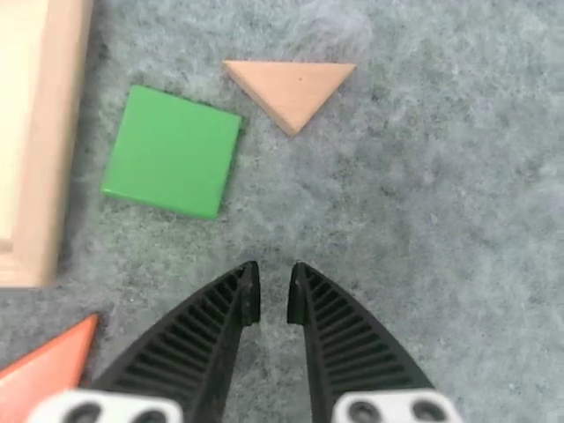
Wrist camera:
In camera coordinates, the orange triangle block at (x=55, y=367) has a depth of 109 millimetres.
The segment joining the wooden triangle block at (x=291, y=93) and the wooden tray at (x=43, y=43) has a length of 76 millimetres.
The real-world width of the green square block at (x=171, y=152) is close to 33 millimetres.
